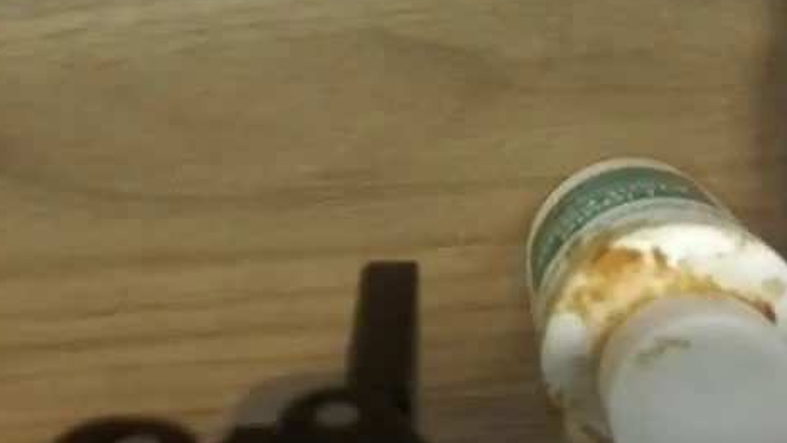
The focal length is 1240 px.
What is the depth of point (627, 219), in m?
0.188
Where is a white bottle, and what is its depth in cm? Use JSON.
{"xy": [681, 339], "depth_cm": 15.7}
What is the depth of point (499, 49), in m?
0.248
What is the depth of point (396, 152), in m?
0.252
